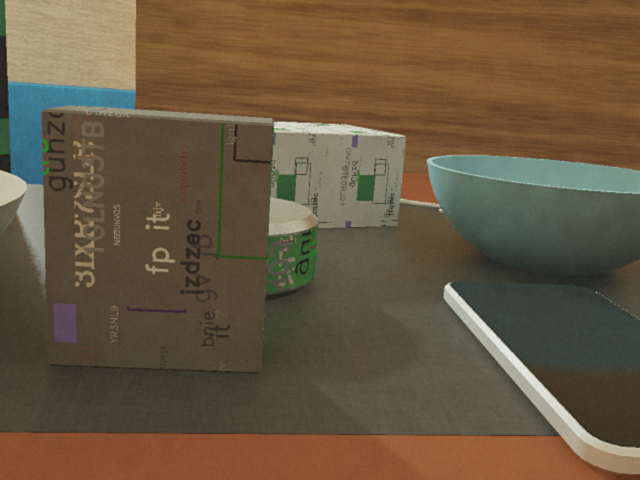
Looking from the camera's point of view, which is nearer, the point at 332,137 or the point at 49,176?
the point at 49,176

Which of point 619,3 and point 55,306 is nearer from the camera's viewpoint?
point 55,306

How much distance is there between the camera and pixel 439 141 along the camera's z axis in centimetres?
88.9

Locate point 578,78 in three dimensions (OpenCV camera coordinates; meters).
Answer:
(0.332, -0.208, 0.877)

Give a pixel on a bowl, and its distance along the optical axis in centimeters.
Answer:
(542, 212), 33.9 centimeters

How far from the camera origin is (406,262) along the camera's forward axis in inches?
15.23

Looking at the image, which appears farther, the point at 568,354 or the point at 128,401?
the point at 568,354

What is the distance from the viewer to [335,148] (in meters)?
0.449

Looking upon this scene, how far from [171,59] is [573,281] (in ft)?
2.076

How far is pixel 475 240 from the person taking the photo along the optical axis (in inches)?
15.13

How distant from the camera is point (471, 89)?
87.5cm

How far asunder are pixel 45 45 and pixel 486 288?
4.225m

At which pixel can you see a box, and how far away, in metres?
[155, 238], 0.215 metres

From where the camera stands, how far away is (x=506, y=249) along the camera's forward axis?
0.369m

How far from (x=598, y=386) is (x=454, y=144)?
70.1cm

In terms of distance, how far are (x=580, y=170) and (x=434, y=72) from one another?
0.440m

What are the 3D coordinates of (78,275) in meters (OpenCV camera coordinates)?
(-0.077, 0.011, 0.216)

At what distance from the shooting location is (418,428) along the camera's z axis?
0.653 feet

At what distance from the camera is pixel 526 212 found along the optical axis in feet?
1.125
